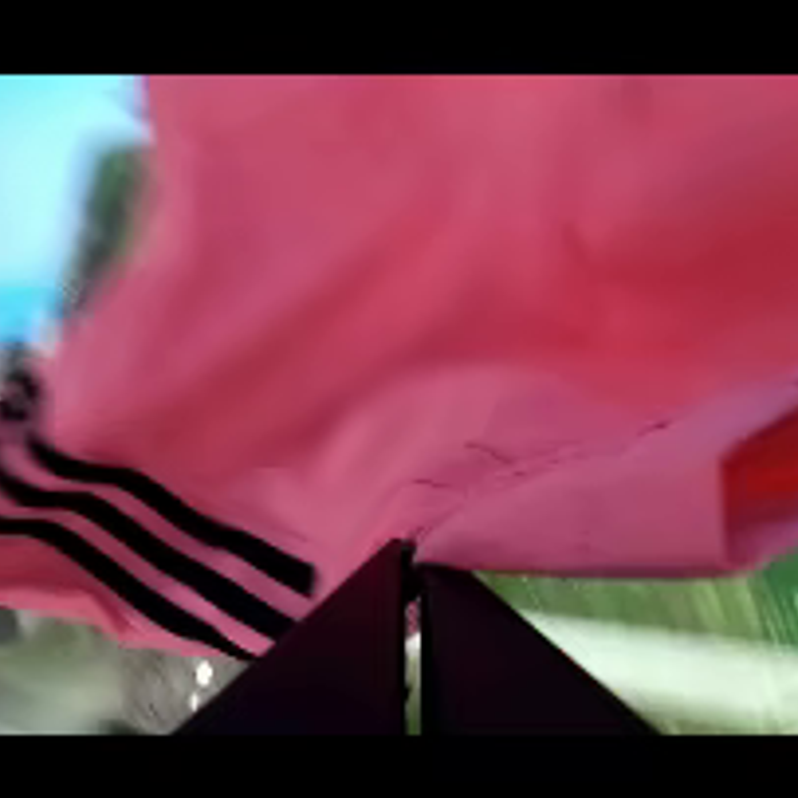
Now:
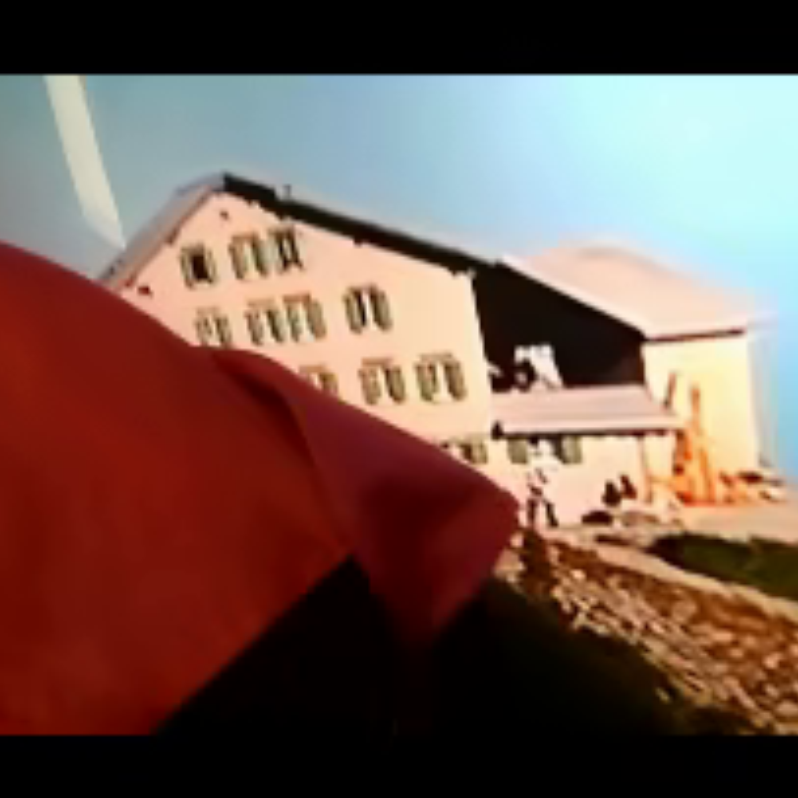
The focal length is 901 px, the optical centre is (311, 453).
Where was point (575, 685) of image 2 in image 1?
on the gripper
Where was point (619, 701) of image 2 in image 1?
on the gripper
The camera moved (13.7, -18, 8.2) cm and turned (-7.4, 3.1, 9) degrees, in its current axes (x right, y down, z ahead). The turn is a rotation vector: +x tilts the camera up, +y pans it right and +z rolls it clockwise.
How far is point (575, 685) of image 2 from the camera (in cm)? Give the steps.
Same point in image 1: it moves with the camera, so can't triangulate
Estimated depth: about 10.9 cm
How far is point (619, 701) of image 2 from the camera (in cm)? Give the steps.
Same point in image 1: it moves with the camera, so can't triangulate
Estimated depth: about 10.5 cm
